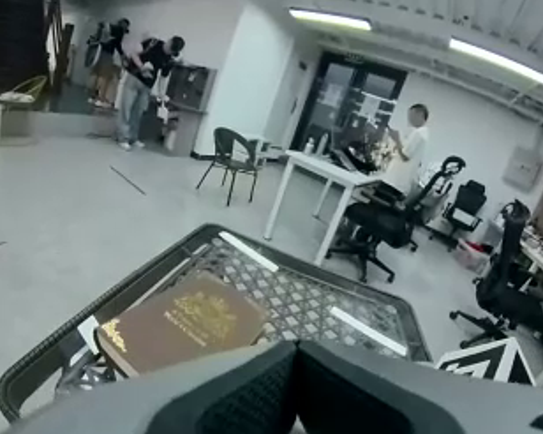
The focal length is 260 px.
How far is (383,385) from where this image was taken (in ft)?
0.23

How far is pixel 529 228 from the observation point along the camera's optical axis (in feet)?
7.98

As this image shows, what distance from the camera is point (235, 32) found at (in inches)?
123.63

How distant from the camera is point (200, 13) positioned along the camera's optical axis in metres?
3.33

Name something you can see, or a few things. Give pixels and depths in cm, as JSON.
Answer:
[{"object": "book", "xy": [193, 316], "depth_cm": 36.8}]

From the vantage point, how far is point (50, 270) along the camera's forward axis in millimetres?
1145

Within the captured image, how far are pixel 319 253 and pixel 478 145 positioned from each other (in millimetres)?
3832

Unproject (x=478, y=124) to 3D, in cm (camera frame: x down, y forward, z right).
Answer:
(-156.1, 357.8, 347.5)

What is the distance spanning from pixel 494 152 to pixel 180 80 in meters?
5.22

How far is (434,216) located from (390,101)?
2.35 m

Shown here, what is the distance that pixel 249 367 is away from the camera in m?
0.08

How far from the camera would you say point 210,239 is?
0.68 m

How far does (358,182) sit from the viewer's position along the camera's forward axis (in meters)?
1.80

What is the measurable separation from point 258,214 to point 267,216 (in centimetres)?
9.9

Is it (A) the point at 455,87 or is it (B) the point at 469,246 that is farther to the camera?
(A) the point at 455,87

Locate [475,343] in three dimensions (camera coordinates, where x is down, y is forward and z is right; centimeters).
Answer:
(97.3, 157.6, 151.8)

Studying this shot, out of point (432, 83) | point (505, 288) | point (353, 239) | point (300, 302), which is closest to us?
point (300, 302)

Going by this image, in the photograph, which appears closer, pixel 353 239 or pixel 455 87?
pixel 353 239
